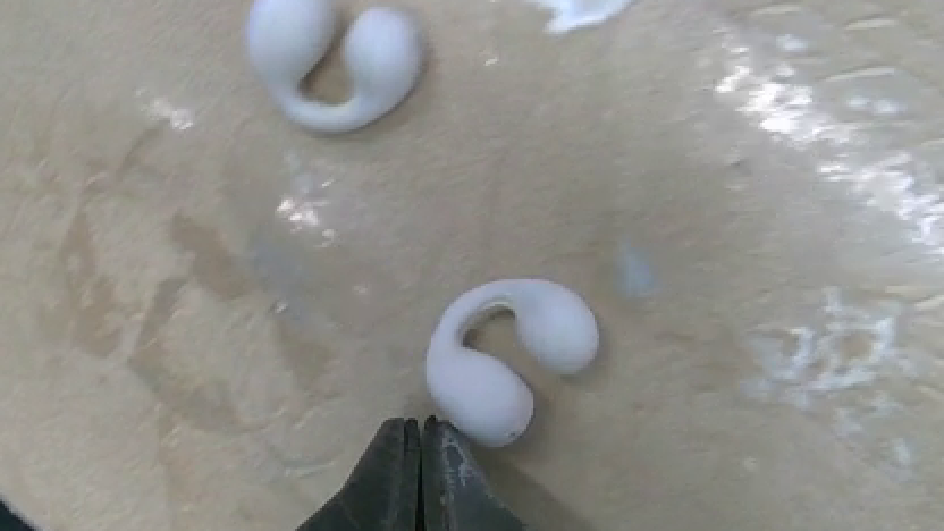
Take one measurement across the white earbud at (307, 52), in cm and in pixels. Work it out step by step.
Actual size ~ 2.7 cm
Opposite edges: (247, 29), (408, 91)
Apparent size = sqrt((408 - 247)**2 + (91 - 29)**2) = 173 px
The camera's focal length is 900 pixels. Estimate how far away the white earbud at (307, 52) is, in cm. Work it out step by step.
Depth = focal length * actual size / apparent size = 900 * 2.7 / 173 = 14.0 cm
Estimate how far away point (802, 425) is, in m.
0.137
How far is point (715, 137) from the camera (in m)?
0.136
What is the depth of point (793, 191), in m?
0.134
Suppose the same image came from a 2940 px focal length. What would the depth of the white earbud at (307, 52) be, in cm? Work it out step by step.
Depth = focal length * actual size / apparent size = 2940 * 2.7 / 173 = 45.9 cm
